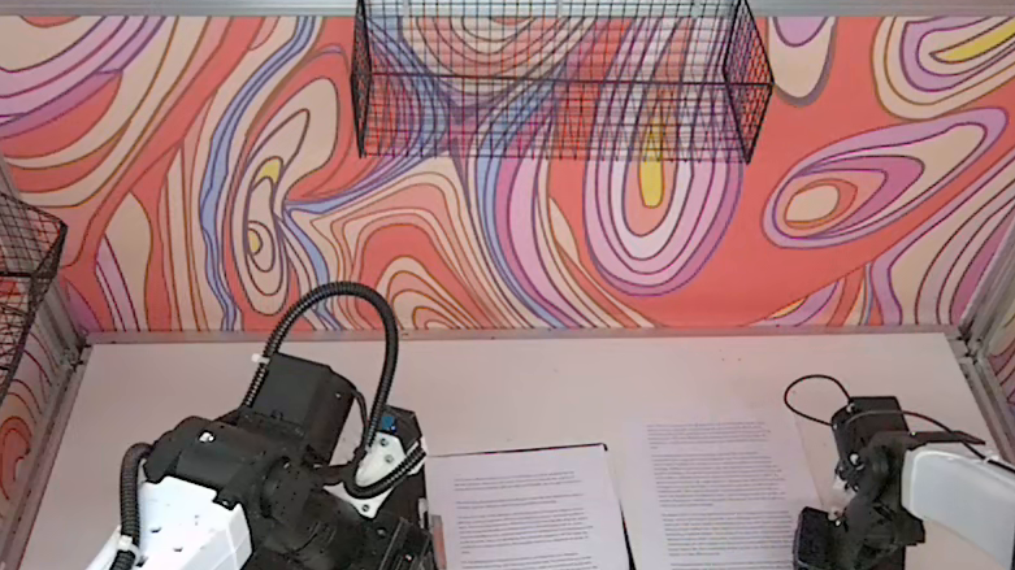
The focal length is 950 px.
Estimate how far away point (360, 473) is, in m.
0.73
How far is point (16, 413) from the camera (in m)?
1.15
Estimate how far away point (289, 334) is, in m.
0.67
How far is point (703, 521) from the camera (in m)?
1.06
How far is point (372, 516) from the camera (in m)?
0.72
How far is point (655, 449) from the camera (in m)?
1.12
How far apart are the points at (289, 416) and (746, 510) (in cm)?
60.9
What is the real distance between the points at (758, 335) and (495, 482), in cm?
45.5
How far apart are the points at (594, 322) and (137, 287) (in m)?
0.60
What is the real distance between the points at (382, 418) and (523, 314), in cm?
56.8
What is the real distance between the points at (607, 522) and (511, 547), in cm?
11.0
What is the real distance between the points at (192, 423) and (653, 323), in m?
0.82
